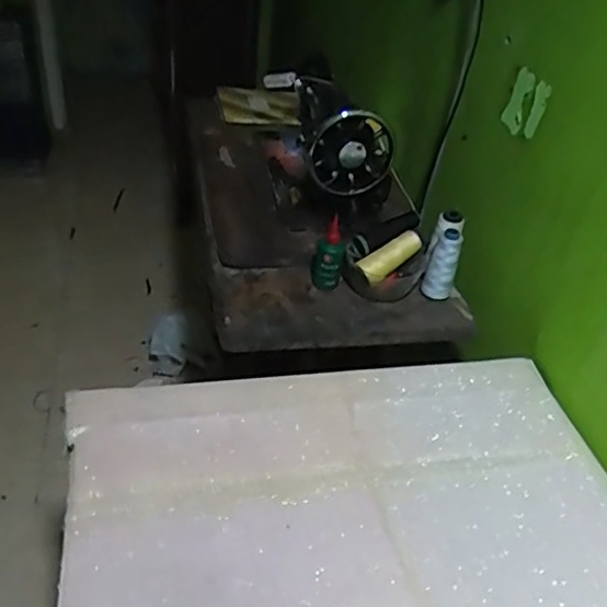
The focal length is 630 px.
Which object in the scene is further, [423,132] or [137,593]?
[423,132]

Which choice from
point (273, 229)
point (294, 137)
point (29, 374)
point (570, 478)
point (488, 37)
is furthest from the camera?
point (29, 374)

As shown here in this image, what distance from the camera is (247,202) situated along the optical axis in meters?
1.121

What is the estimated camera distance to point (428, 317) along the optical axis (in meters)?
0.927

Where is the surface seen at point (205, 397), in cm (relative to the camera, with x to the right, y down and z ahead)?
(-11.8, 11.3, 75.6)

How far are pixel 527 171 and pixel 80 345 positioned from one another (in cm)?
133.3

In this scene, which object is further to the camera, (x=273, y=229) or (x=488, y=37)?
(x=273, y=229)

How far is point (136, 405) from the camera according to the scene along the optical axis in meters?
0.736

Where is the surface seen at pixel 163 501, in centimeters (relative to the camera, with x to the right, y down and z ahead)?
(-14.6, 20.7, 65.3)

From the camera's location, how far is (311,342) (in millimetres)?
887

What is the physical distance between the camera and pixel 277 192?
1120 millimetres

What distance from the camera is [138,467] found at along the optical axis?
2.226ft

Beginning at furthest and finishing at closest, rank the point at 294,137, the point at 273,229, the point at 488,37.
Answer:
1. the point at 294,137
2. the point at 273,229
3. the point at 488,37

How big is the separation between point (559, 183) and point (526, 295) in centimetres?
15.8

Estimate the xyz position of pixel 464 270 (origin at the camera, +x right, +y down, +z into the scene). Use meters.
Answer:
(0.261, -0.054, 1.020)

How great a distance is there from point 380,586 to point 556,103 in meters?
0.625

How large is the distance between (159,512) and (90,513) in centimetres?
6.8

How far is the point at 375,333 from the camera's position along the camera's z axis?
89.0 centimetres

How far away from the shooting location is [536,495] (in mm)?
697

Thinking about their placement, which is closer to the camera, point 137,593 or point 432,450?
point 137,593

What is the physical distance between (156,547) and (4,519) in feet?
3.137

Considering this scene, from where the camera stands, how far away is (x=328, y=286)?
0.948 metres

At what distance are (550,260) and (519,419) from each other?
8.53 inches
